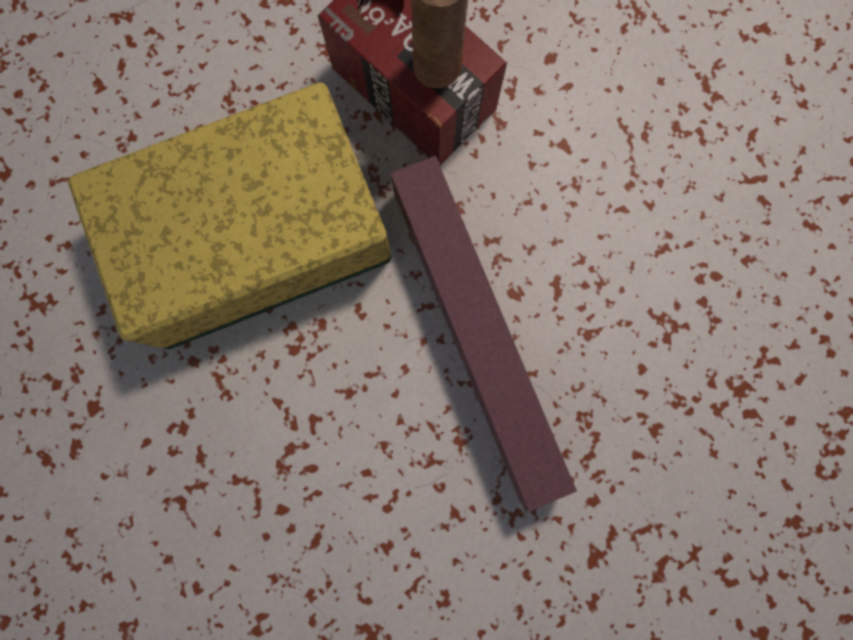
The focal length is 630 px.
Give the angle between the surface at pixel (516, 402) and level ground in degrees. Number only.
0

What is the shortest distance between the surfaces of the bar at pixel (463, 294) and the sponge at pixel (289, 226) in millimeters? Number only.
11

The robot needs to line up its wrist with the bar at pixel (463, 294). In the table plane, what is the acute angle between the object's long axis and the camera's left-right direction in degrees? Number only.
68

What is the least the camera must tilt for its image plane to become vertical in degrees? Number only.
82

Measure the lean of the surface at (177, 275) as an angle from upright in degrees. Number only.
90

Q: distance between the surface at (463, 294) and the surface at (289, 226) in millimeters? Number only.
70

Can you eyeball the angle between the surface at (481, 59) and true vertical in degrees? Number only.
90

